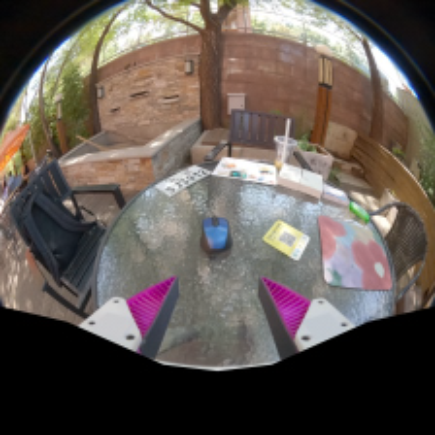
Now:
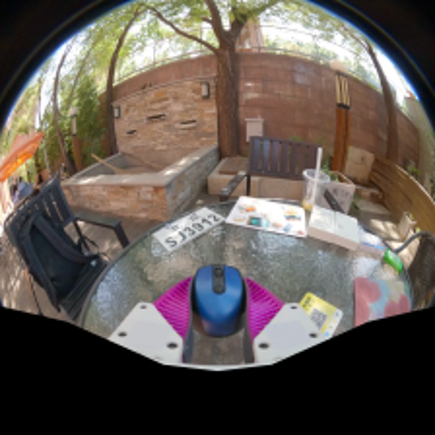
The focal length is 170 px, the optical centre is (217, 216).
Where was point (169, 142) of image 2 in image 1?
[152, 117]
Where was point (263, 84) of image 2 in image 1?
[246, 61]
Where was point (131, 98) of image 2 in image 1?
[114, 78]
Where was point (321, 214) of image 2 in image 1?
[289, 169]
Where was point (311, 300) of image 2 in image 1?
[281, 225]
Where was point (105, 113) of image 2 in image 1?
[89, 95]
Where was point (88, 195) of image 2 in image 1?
[76, 174]
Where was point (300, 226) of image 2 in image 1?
[271, 177]
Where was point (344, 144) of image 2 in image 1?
[324, 119]
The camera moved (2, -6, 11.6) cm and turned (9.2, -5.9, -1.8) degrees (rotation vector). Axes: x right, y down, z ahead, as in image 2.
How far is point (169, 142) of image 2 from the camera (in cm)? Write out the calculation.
In image 1: (152, 117)
Lens distortion: too large to triangulate
Depth by eye ≈ 314.6 cm
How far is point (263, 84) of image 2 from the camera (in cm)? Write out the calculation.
In image 1: (246, 61)
Lens distortion: too large to triangulate
Depth by eye ≈ 227.9 cm
